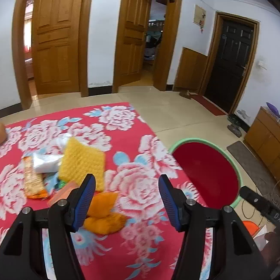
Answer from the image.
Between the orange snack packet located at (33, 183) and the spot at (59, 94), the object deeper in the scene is the spot at (59, 94).
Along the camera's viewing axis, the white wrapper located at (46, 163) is 184mm out.
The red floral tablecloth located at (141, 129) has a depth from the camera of 359mm.
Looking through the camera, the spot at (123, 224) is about 167mm away.
